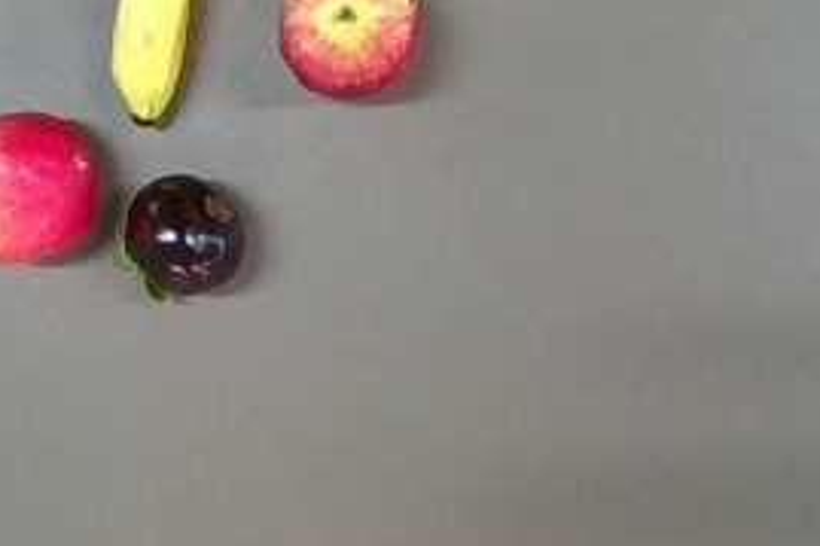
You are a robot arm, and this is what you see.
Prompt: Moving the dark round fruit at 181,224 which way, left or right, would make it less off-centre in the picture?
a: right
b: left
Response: a

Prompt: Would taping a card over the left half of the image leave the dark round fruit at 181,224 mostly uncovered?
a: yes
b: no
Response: b

